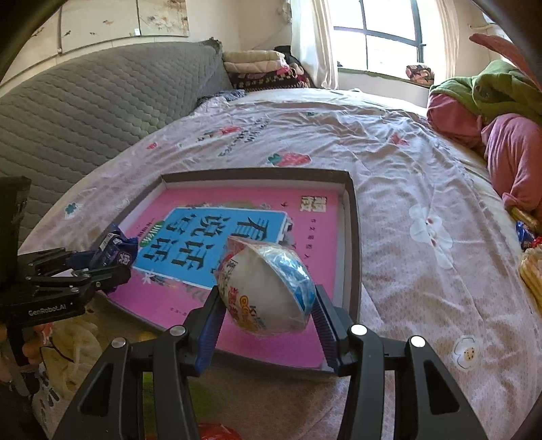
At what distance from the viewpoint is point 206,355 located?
70 millimetres

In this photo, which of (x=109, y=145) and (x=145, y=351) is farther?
(x=109, y=145)

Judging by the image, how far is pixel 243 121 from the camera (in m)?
0.554

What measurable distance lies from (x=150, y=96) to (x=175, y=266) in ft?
3.417

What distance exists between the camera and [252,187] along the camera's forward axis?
284mm

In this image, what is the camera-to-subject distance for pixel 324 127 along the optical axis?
0.458m

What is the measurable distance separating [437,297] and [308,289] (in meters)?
0.137

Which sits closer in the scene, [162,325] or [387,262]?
[162,325]

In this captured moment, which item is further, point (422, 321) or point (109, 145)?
point (109, 145)

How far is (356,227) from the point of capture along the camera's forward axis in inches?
6.46

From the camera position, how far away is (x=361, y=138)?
15.66 inches

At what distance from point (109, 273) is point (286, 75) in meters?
1.851

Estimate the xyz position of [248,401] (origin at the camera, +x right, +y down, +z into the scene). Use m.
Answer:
(-0.013, 0.107, 0.104)

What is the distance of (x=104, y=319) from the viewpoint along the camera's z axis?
156 mm

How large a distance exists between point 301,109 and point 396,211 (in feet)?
1.798

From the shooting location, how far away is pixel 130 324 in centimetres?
15.2

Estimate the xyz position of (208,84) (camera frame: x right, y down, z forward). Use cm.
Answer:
(-42.9, -108.5, 113.5)
